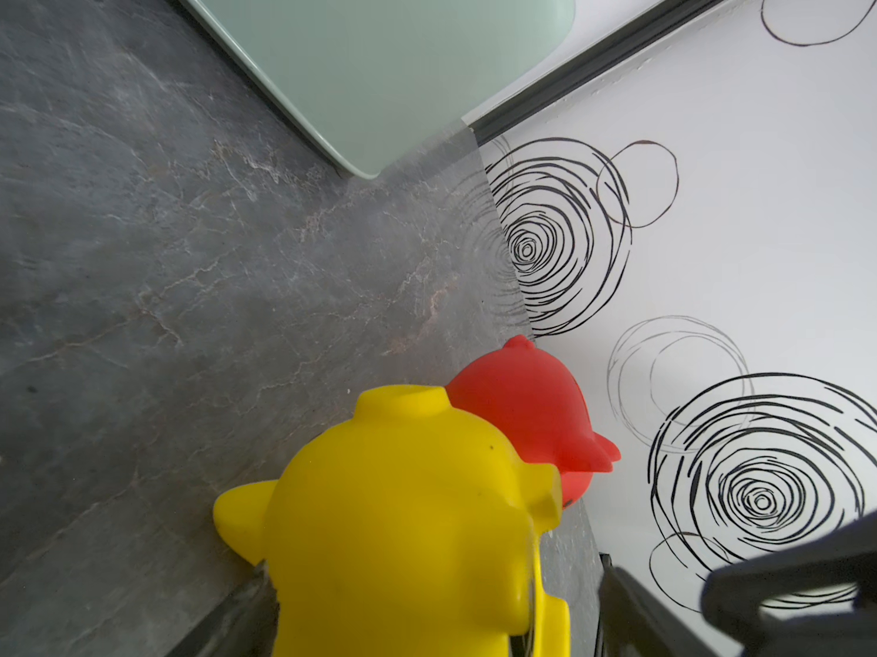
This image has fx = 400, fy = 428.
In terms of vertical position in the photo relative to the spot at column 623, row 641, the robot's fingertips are further up.
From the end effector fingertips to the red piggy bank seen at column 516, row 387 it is 170mm.
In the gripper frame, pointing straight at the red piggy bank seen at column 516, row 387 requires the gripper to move down.
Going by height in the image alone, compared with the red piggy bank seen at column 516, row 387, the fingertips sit lower.
